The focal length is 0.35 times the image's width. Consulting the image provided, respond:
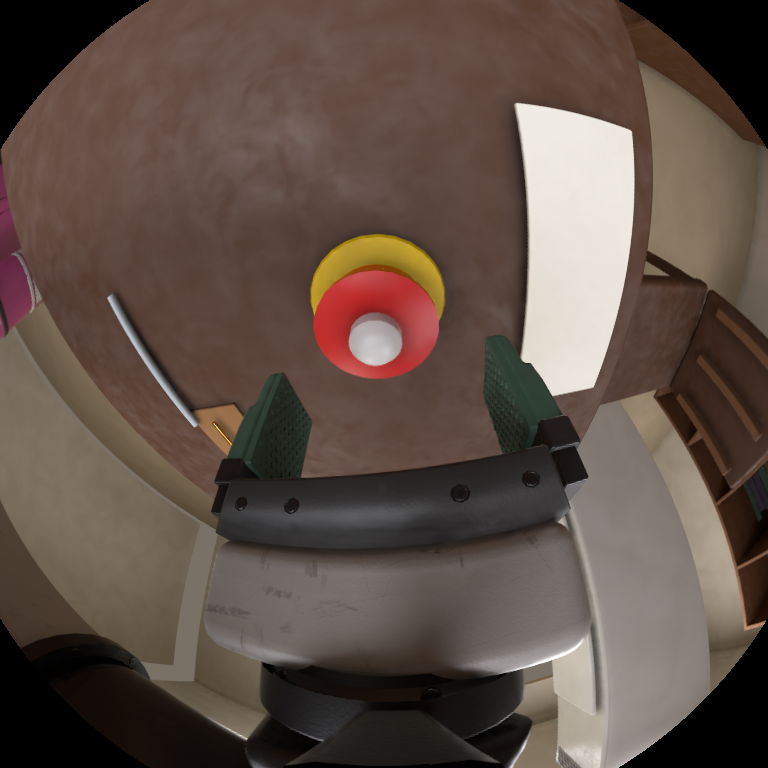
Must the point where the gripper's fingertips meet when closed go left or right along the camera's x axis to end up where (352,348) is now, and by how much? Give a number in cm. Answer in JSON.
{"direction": "left", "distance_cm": 2.2}

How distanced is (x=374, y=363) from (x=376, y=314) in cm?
3.1

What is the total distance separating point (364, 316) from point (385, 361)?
3.1 centimetres

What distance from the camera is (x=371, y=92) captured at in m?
0.11

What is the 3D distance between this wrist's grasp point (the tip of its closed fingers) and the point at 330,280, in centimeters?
11.6

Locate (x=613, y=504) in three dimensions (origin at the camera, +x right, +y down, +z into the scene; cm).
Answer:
(100.8, 52.9, 80.4)

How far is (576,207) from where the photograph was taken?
0.14 metres

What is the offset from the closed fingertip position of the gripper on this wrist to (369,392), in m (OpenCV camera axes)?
(-0.018, 0.009, 0.170)

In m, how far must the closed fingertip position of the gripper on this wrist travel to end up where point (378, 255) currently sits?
0.11

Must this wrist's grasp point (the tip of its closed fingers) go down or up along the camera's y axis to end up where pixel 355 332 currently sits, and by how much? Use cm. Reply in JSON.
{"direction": "up", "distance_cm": 3.1}

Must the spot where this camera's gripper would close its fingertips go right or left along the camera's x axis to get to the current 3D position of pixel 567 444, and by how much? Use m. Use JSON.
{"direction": "right", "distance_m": 0.051}

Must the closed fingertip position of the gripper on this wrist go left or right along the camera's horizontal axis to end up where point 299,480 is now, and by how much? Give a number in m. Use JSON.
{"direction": "left", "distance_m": 0.026}

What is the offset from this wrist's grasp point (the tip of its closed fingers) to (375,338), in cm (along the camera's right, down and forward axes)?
(-0.7, -2.7, 2.6)

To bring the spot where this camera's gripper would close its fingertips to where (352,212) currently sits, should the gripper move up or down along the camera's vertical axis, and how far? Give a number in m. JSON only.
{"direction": "up", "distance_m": 0.129}

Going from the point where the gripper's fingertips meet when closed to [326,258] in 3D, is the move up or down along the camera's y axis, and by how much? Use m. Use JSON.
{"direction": "up", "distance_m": 0.096}

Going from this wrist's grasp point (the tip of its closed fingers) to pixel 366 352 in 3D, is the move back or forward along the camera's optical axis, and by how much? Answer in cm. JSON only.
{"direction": "forward", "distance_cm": 3.1}

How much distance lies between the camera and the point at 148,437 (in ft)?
1.28

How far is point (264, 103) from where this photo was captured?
10.7 cm

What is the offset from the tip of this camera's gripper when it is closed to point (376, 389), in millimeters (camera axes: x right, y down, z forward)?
(-10, 6, 167)

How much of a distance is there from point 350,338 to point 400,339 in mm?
31
